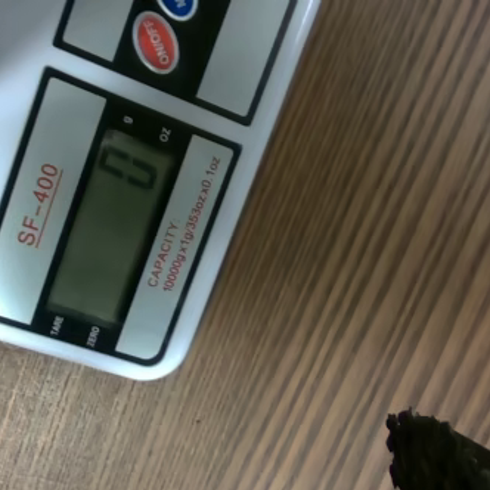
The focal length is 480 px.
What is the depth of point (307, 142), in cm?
14.8
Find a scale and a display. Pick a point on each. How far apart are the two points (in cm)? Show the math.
Scale: pixel (40, 233), depth ≈ 12.8 cm
Display: pixel (109, 245), depth ≈ 13.2 cm
Difference in the image plane ≈ 1.8 cm
Depth difference = 13.2 − 12.8 = 0.4 cm
Straight-line distance = √(difference in the image plane² + depth difference²) = √(1.8² + 0.4²) = 1.8 cm
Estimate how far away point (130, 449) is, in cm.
16.0
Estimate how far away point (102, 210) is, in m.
0.130
